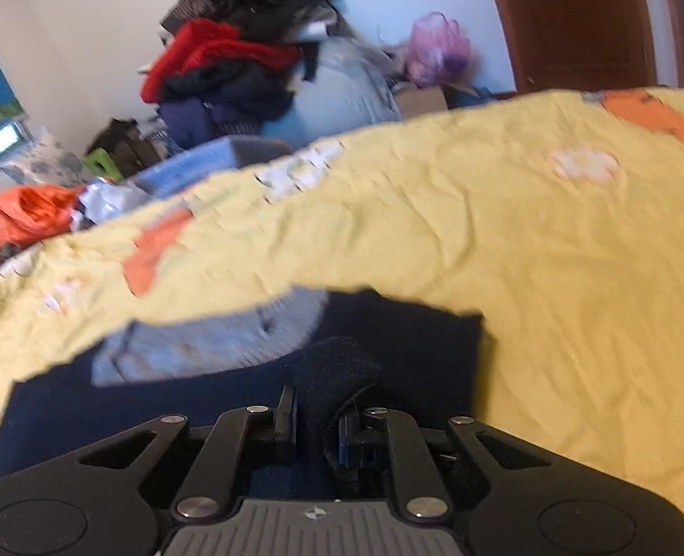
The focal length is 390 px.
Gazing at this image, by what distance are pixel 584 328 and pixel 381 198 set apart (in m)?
0.19

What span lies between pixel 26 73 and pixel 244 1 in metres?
1.71

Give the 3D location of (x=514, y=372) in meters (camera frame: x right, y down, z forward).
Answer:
(0.081, 0.043, 0.167)

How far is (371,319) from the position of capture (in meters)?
0.22

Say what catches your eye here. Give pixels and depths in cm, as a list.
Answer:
- pink bag (436, 47): 145.1 cm

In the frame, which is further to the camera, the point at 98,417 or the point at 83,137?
the point at 83,137

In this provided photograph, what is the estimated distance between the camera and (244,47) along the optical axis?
129.5cm

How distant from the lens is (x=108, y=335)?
0.31 metres

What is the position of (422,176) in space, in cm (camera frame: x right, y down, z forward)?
(6.9, -8.6, 31.9)

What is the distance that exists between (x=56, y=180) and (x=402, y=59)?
1862mm

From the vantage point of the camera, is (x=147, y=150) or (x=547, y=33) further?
(x=147, y=150)

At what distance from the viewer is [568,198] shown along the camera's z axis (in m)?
0.24

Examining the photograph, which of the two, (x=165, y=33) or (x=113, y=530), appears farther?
(x=165, y=33)

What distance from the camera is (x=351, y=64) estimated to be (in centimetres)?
143.3

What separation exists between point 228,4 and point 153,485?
5.720ft

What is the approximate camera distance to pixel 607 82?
1545 millimetres

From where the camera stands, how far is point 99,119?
2265 mm

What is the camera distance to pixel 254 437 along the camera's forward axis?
0.09 meters
